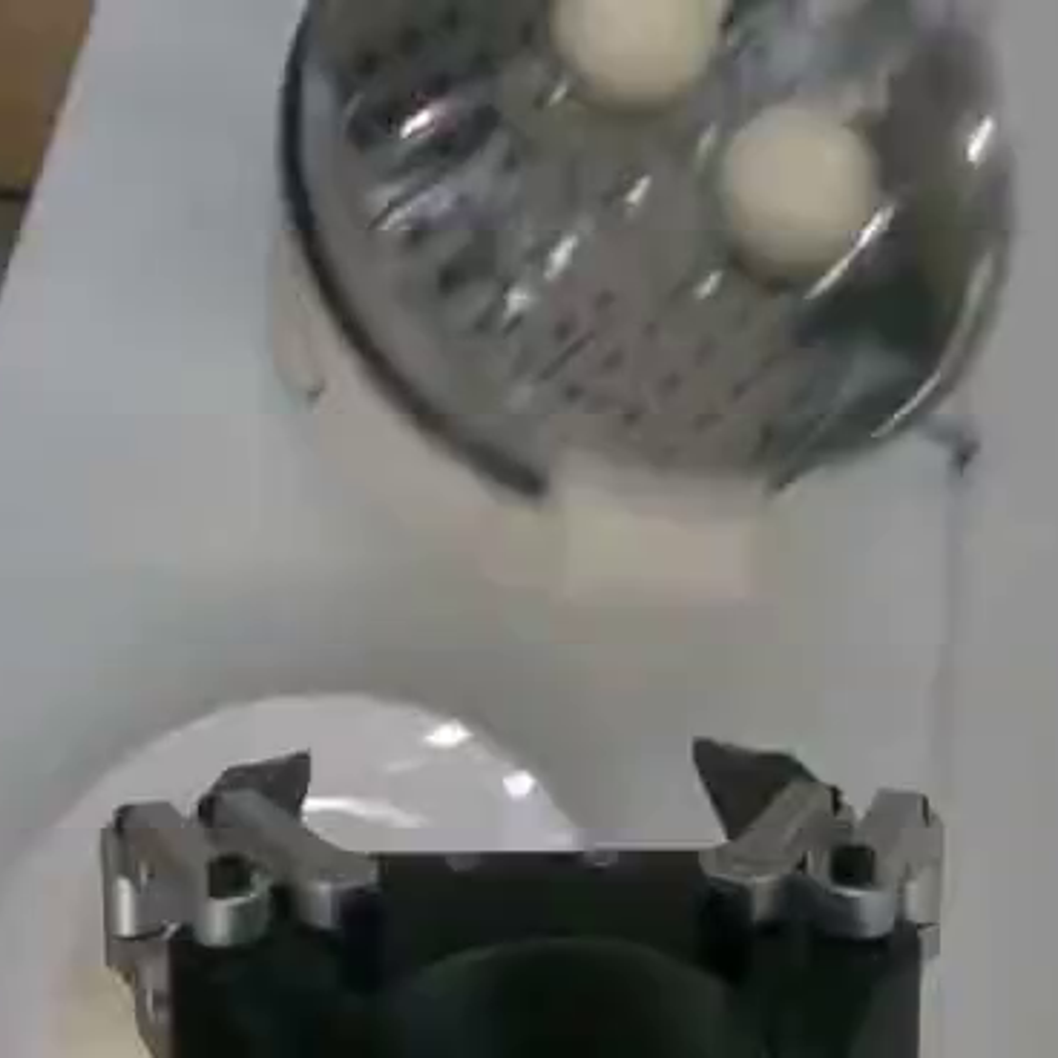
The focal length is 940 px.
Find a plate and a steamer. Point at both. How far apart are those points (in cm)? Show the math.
Plate: at (378, 760), depth ≈ 46.6 cm
Steamer: at (487, 263), depth ≈ 38.9 cm
Gap across the image ≈ 23.0 cm
Depth gap = 46.6 - 38.9 = 7.7 cm
Total distance = √(gap across the image² + depth gap²) = √(23.0² + 7.7²) = 24.3 cm
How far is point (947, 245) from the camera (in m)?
0.391
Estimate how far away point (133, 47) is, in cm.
52.5
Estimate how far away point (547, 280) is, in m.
0.397
